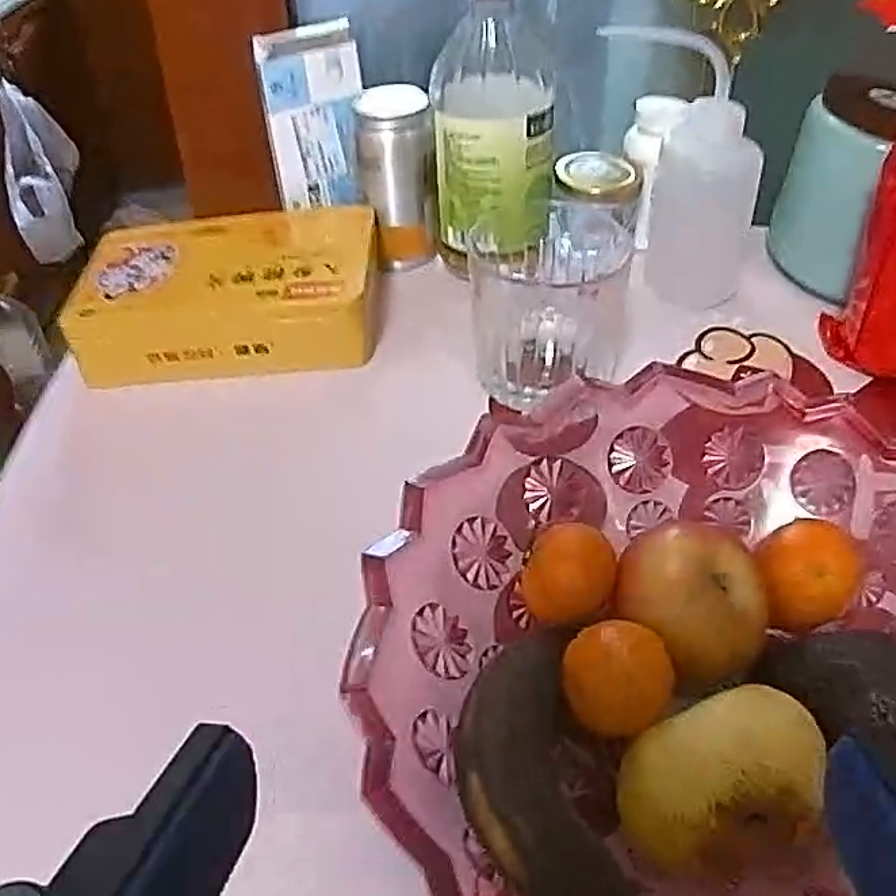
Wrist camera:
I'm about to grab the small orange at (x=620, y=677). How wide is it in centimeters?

3.7

